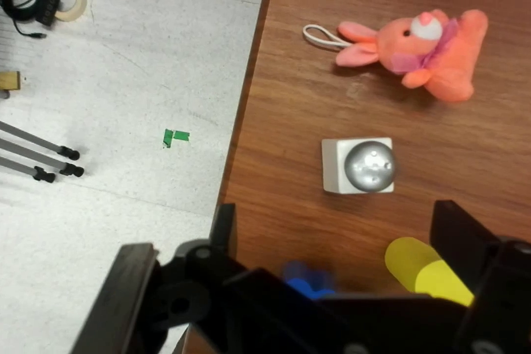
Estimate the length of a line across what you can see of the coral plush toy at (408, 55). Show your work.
True size ≈ 8.4 cm
Endpoints: (337, 55), (479, 55)
Size in the image = 479 − 337 = 142 px
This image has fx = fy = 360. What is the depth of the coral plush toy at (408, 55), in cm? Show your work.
Depth = focal length × true size ÷ size in the image = 360 × 8.4 ÷ 142 = 21.3 cm
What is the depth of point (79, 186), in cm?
106.6
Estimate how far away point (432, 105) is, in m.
0.247
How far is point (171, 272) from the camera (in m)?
0.113
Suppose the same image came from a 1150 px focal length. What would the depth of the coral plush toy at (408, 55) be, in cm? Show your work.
Depth = focal length × true size ÷ size in the image = 1150 × 8.4 ÷ 142 = 68.0 cm
